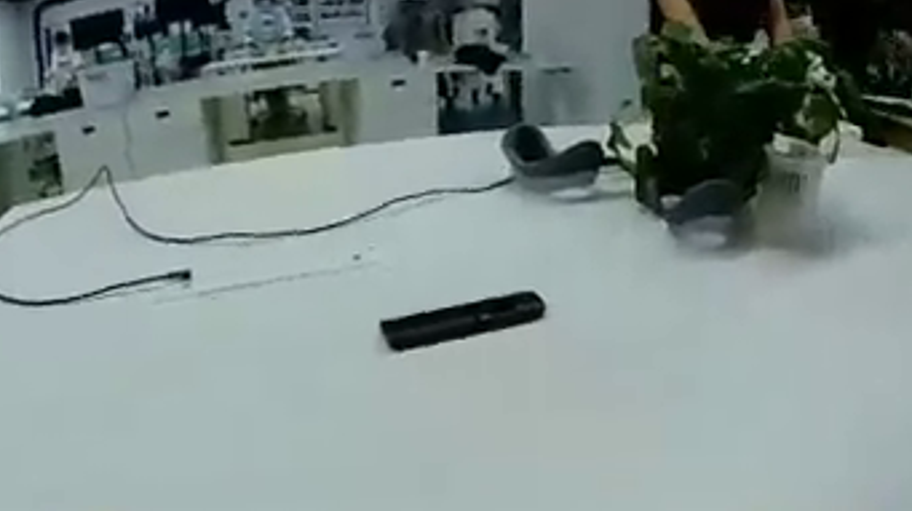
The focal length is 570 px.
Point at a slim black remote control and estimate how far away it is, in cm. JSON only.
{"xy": [464, 325], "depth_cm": 49.4}
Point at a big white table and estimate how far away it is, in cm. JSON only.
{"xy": [375, 506], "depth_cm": 31.7}
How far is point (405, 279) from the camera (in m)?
0.599
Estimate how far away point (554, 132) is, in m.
1.250
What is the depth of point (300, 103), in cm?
314.8
